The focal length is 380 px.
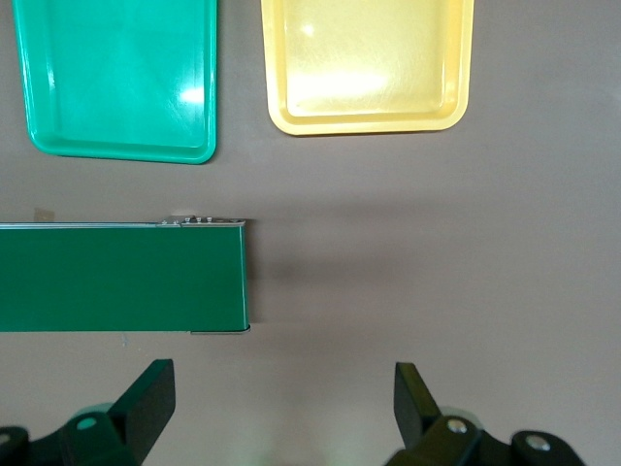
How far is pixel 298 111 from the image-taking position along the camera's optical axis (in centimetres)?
52.1

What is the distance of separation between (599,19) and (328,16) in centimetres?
35.9

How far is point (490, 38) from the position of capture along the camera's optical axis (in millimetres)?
499

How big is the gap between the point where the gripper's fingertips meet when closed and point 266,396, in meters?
0.52

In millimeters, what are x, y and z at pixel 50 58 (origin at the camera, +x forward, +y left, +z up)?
(502, 354, 237)

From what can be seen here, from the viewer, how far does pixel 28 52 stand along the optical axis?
48.5cm

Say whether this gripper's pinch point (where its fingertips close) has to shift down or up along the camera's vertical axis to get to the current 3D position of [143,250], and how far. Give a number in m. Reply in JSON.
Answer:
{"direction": "up", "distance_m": 0.038}

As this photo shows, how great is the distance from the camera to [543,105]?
52.0 centimetres

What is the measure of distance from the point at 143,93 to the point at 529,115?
539 mm

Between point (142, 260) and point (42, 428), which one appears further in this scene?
point (42, 428)

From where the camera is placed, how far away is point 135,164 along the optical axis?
0.54 meters

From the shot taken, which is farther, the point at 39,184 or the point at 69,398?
the point at 69,398

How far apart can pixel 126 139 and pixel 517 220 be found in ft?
1.91

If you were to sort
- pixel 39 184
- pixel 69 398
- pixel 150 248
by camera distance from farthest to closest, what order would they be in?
pixel 69 398
pixel 39 184
pixel 150 248

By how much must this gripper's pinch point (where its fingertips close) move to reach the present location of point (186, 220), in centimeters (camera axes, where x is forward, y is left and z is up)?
(35.8, 16.5, 7.9)

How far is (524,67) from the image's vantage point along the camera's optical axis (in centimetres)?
50.8

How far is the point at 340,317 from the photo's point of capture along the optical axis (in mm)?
596

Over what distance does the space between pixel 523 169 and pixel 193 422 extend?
0.67 metres

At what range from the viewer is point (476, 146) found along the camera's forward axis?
0.53 meters

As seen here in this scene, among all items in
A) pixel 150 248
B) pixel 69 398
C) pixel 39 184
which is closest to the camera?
pixel 150 248

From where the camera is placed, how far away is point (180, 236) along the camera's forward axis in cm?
49.2

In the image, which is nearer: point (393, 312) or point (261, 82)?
point (261, 82)

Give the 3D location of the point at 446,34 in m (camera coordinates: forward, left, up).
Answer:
(0.495, -0.178, 0.266)

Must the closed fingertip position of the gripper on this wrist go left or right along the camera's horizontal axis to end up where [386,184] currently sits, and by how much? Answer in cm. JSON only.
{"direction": "right", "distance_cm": 11.8}

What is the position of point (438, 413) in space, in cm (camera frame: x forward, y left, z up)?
(11.5, -3.9, -5.5)

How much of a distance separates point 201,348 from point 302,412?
8.03 inches

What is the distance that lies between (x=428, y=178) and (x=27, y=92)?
1.828 ft
